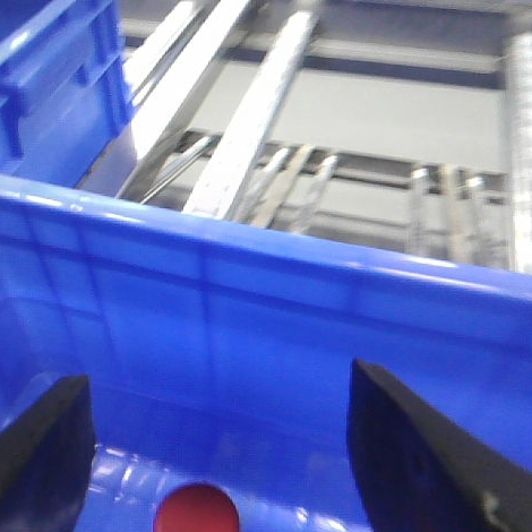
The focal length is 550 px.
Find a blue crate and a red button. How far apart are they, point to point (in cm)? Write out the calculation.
Blue crate: at (215, 333), depth: about 28.4 cm
Red button: at (197, 514), depth: about 24.0 cm
Difference across the image: about 7.2 cm
Depth difference = 28.4 - 24.0 = 4.4 cm
Straight-line distance = sqrt(difference across the image^2 + depth difference^2) = sqrt(7.2^2 + 4.4^2) = 8.4 cm
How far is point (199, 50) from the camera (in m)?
0.659
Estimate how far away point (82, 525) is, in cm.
30.7
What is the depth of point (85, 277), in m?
0.286
